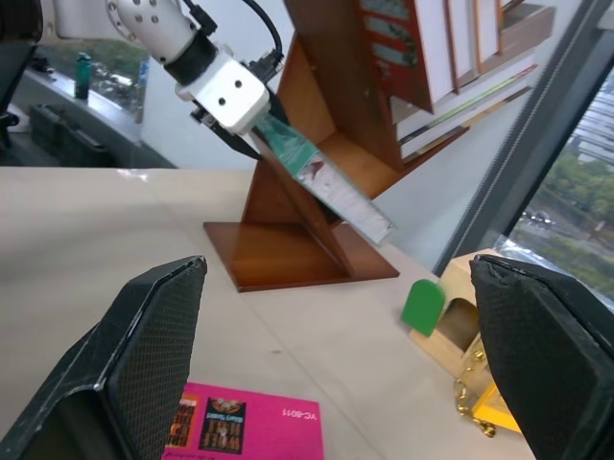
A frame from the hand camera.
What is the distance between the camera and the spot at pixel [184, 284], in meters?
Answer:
0.087
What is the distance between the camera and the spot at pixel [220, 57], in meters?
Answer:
0.316
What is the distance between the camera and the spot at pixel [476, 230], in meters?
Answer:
0.820
